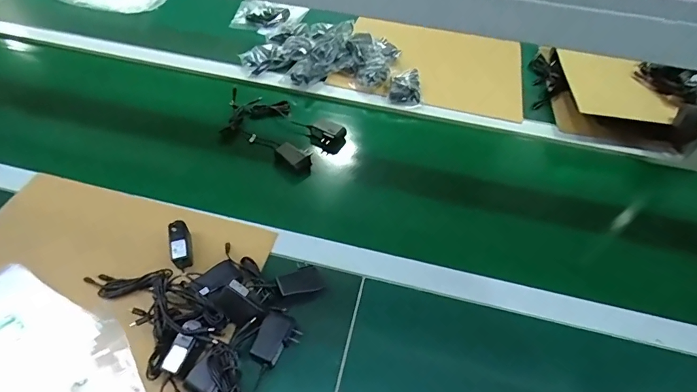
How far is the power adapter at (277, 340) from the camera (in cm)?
59.2
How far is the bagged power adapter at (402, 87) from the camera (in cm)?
100.5
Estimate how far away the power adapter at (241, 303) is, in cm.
59.6
